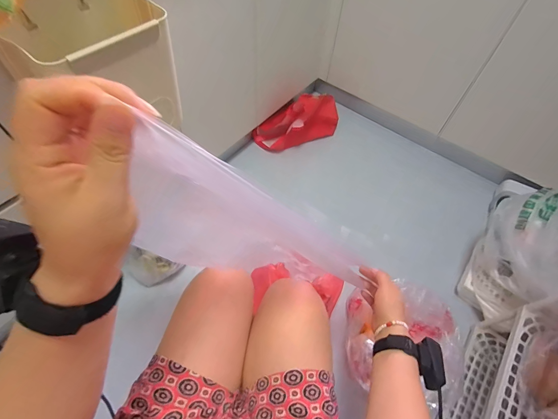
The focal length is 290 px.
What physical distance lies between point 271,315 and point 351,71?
125.7 centimetres

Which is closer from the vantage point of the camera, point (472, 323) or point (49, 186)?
point (49, 186)

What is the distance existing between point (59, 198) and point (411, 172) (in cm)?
137.9

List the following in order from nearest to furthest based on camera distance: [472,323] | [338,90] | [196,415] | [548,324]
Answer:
[196,415], [548,324], [472,323], [338,90]

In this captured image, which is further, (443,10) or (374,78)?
(374,78)

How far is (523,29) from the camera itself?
1.02 m

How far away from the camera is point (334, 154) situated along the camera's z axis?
1398 mm

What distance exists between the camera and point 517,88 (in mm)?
1107

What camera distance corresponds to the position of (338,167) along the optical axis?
55.10 inches

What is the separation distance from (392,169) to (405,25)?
584 mm

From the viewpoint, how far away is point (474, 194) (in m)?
1.28

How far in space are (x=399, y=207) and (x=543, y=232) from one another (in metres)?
0.62

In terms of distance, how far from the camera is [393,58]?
1294 mm

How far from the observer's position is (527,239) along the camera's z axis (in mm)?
790

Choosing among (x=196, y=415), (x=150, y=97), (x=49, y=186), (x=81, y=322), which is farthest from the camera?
(x=150, y=97)

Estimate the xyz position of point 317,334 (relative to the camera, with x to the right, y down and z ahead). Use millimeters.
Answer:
(65, 209, 495)

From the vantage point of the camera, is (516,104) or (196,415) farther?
(516,104)

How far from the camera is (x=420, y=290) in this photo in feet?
2.63

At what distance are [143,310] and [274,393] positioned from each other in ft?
2.22

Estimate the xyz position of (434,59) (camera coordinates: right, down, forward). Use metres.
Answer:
(0.643, -0.620, 1.212)

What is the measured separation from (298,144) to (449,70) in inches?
26.83

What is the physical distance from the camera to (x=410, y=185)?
1332mm

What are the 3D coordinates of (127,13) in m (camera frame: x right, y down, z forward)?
(-0.305, -0.395, 0.594)
